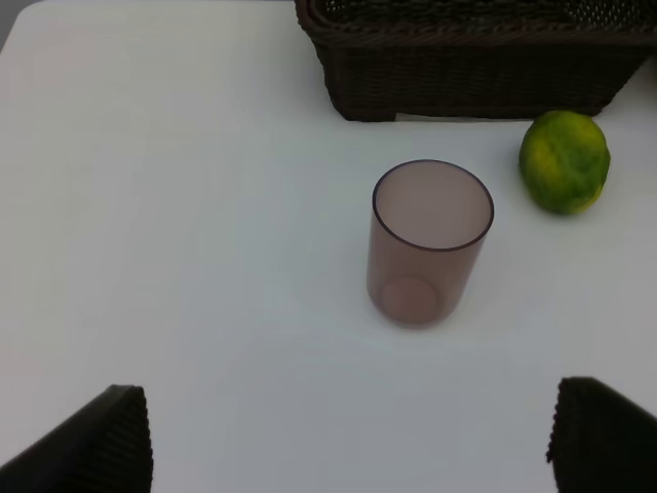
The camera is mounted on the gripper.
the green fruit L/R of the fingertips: right
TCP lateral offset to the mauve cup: right: 5.7 cm
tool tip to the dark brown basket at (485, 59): 39.4 cm
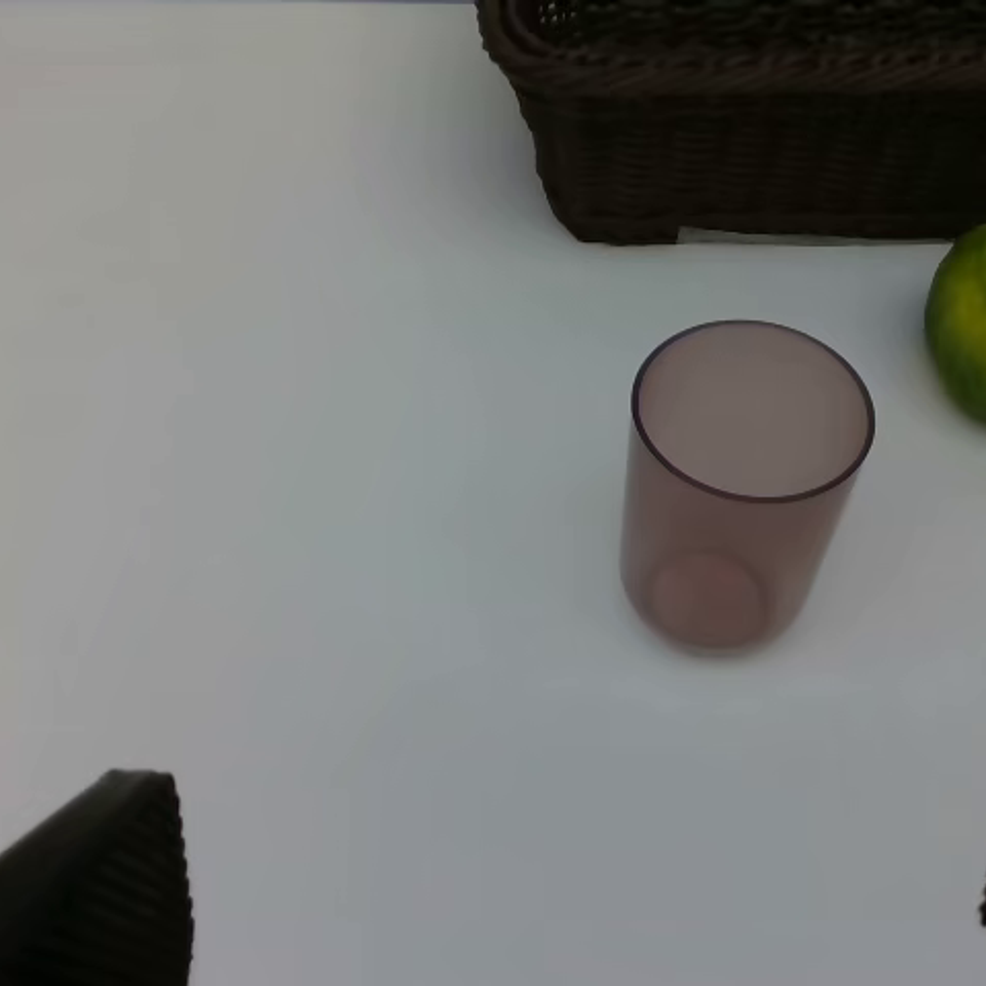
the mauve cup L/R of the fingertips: right
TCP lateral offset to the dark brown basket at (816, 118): right: 9.5 cm
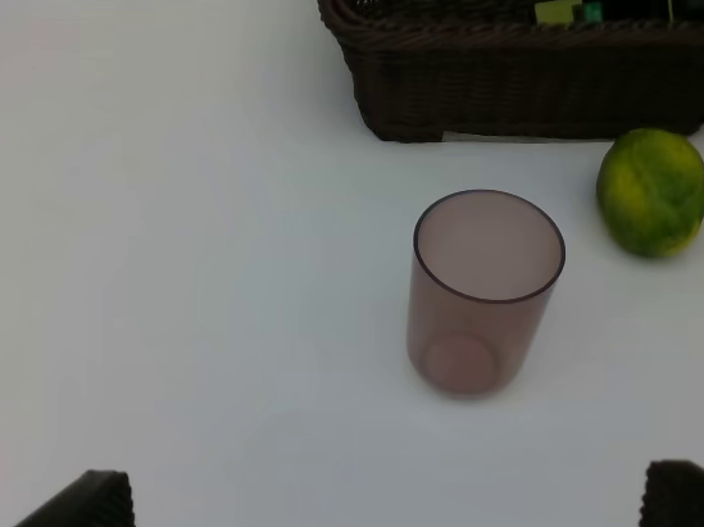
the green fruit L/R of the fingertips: right
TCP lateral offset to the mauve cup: right: 5.7 cm
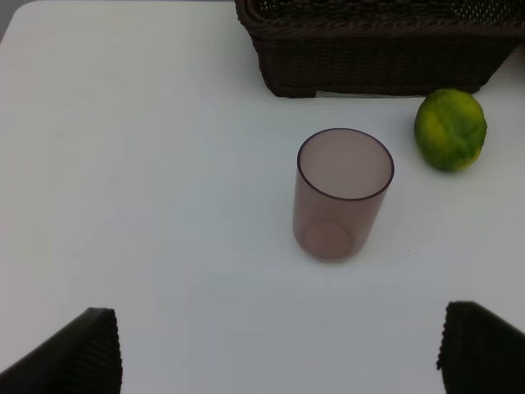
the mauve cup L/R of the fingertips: right
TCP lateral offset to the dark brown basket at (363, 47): right: 8.9 cm
